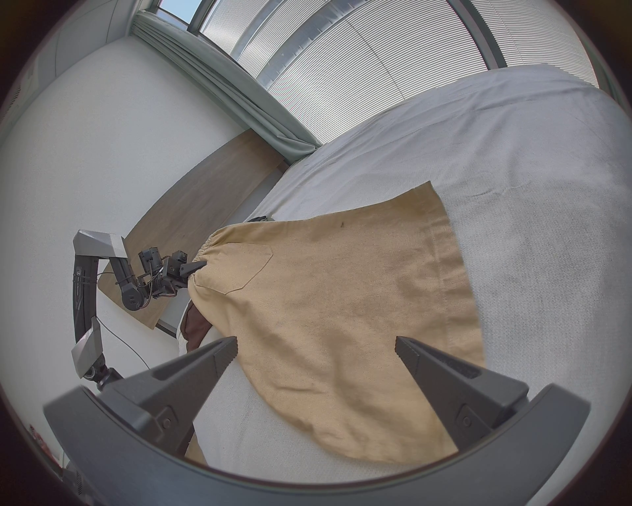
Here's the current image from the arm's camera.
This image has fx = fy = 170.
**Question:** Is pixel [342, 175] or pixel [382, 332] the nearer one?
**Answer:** Pixel [382, 332].

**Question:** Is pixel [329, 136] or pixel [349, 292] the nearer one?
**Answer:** Pixel [349, 292].

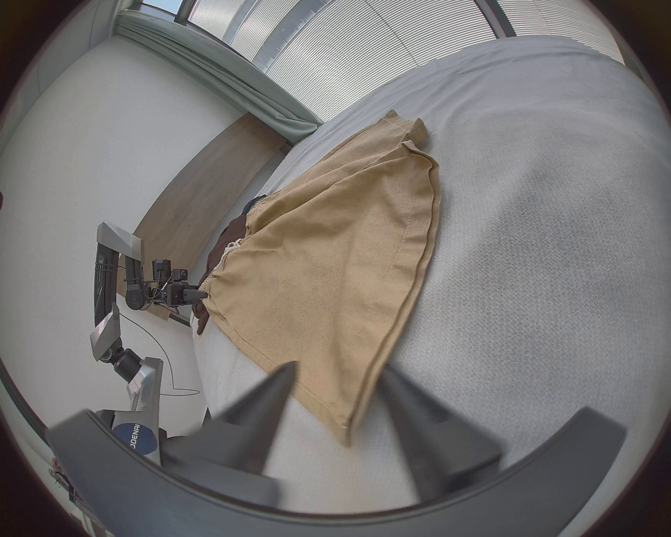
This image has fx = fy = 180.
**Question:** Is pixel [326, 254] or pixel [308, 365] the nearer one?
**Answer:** Pixel [308, 365].

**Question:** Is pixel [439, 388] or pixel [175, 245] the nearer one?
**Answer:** Pixel [439, 388].

